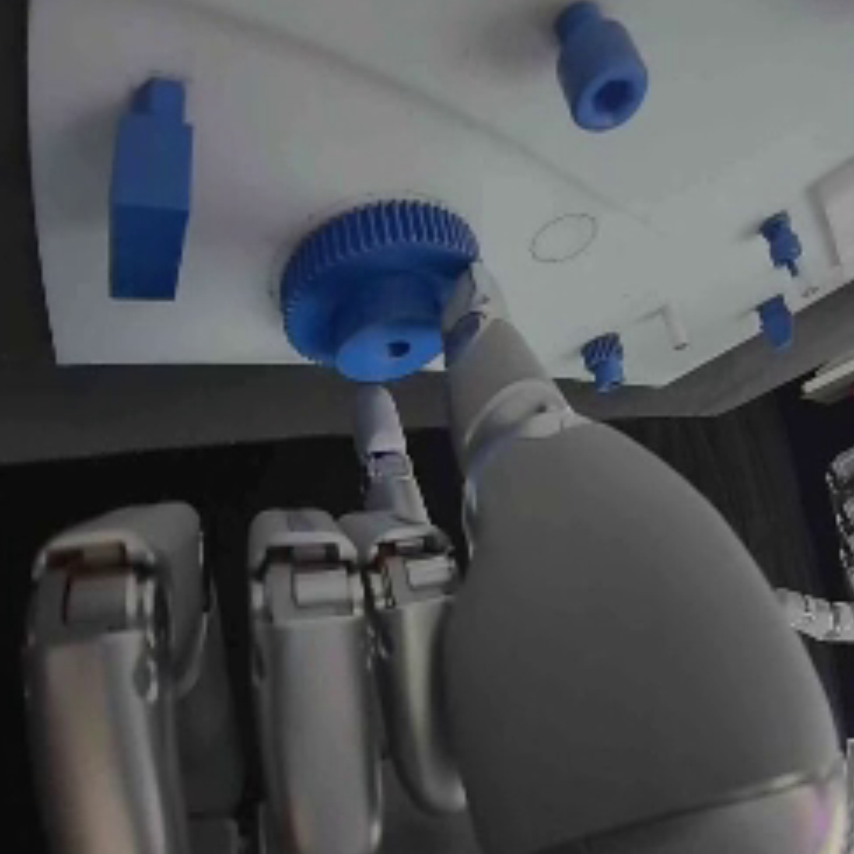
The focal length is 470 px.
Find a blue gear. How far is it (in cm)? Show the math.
Location: (386, 288)
Endpoints: (337, 369), (405, 201)
Size in pixels = sqrt((405 - 337)^2 + (369 - 201)^2) = 181 px
Physical size ≈ 4.3 cm
Distance = focal length * physical size / size in pixels = 470 * 4.3 / 181 = 11.2 cm
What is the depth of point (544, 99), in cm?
7.7
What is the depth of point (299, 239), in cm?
10.7
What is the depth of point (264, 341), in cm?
14.2
